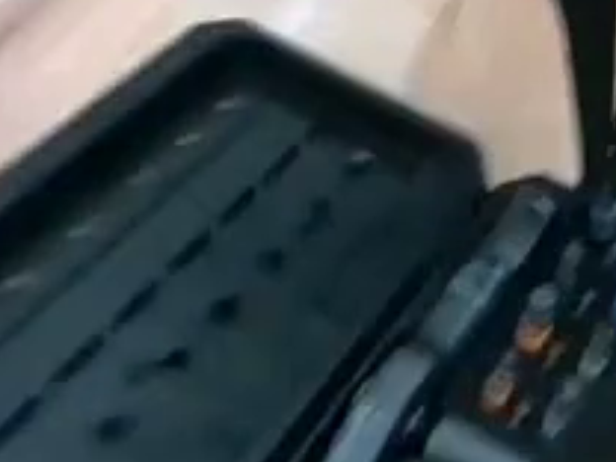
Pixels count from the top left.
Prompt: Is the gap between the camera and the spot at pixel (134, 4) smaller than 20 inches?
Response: Yep.

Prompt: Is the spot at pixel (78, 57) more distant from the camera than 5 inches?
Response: Yep.

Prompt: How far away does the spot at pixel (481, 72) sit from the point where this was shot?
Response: Its depth is about 11.7 inches.

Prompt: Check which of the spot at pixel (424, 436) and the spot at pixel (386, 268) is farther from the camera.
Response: It's the spot at pixel (386, 268).

